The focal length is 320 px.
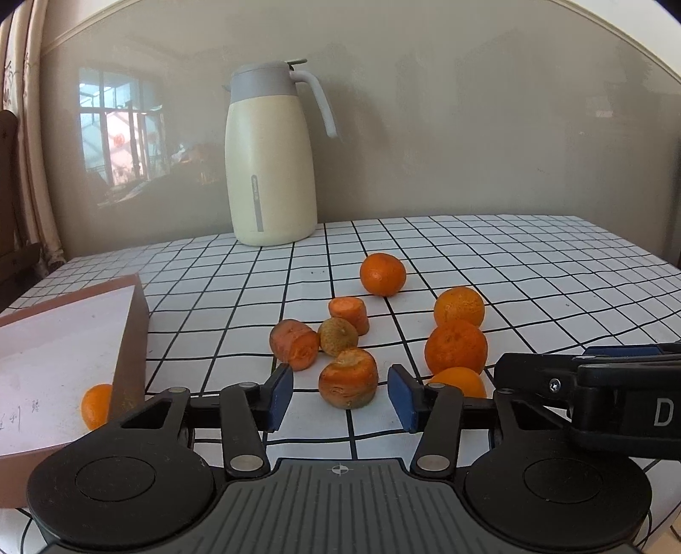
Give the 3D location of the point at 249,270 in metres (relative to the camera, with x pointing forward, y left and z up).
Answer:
(0.373, 0.110, 0.030)

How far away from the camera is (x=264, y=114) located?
1.216 ft

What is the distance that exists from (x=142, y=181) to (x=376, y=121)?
0.458 metres

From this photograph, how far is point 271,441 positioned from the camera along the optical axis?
156 millimetres

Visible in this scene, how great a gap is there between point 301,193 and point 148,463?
42.7cm

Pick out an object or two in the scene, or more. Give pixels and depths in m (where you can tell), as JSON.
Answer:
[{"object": "checked desk", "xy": [531, 264], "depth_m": 0.342}, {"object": "brown box", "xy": [64, 354]}, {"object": "cream jug", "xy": [270, 166], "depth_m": 0.399}]

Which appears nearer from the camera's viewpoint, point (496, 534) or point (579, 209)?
point (496, 534)

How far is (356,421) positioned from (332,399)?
0.060ft

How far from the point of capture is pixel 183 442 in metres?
0.069

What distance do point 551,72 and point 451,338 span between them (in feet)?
2.286

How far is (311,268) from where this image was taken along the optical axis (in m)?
0.365

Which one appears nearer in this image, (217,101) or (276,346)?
(276,346)

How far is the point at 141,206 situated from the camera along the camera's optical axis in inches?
20.83

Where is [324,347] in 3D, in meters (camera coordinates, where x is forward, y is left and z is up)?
(0.211, 0.010, -0.035)

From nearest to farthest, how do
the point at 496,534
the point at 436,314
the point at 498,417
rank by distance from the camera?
the point at 496,534 < the point at 498,417 < the point at 436,314

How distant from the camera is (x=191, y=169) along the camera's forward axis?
511 millimetres

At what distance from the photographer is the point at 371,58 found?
0.447 meters

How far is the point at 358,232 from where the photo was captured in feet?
1.573
